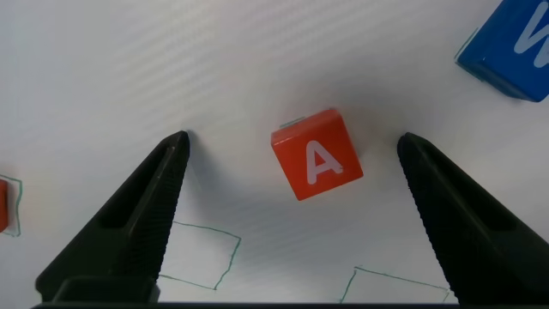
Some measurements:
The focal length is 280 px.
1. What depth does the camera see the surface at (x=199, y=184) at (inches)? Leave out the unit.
5.3
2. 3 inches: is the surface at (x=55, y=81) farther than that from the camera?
Yes.
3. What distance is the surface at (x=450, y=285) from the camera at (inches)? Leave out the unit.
3.4
